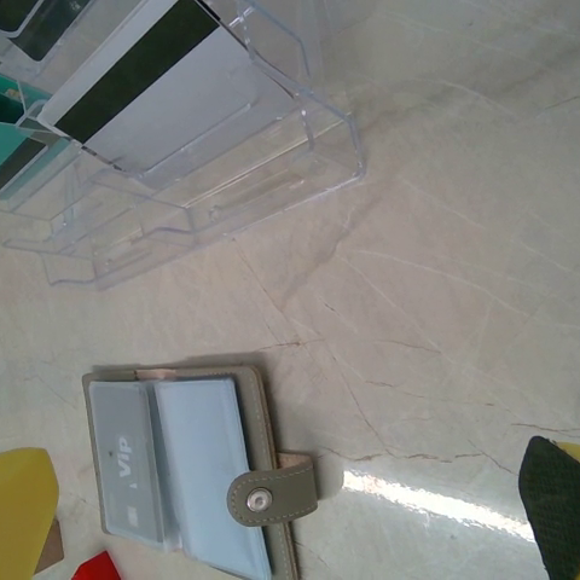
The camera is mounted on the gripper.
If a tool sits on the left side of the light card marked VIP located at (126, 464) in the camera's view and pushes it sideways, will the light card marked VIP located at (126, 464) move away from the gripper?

No

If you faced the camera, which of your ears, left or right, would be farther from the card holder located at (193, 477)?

Left

